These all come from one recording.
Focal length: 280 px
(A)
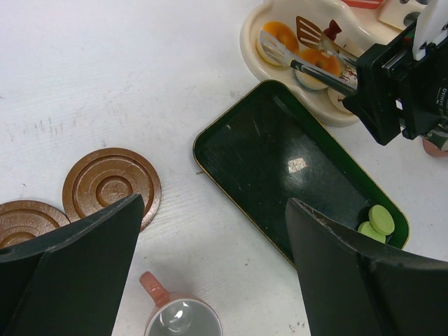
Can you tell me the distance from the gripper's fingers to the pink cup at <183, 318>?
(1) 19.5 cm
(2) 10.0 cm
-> 1
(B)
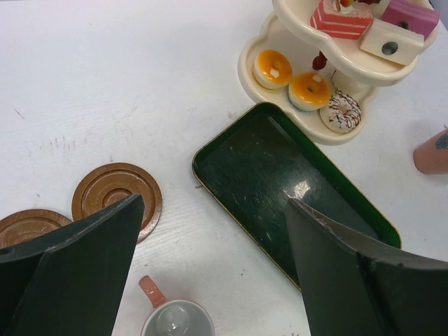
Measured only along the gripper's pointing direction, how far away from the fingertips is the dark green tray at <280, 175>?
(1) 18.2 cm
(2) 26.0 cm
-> 1
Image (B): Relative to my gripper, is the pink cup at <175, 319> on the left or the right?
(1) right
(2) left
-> 2
